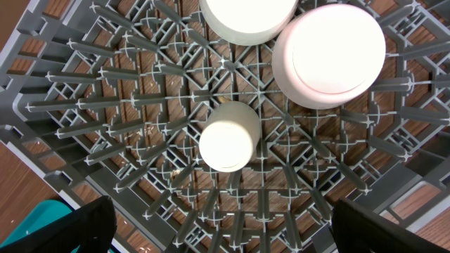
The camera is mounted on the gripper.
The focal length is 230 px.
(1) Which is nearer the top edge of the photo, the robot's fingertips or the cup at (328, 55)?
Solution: the cup at (328, 55)
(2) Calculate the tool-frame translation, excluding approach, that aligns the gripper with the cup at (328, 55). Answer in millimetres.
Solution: right: 104 mm / up: 41 mm
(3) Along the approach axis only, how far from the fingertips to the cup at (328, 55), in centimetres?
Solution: approx. 16.2 cm
